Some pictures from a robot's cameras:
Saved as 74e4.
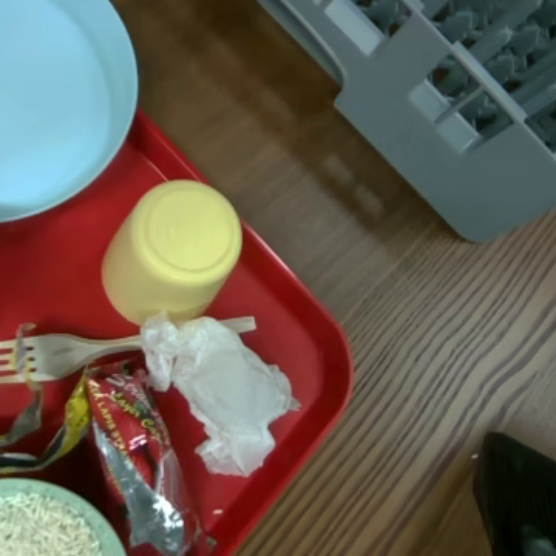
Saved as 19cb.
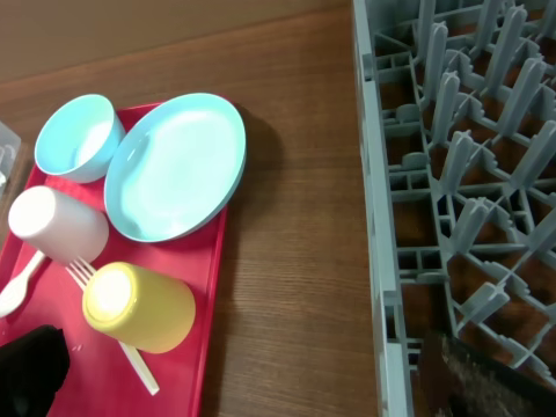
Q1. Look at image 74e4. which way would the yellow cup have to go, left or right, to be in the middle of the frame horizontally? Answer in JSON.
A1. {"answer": "right"}

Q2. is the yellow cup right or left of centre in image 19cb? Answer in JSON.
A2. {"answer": "left"}

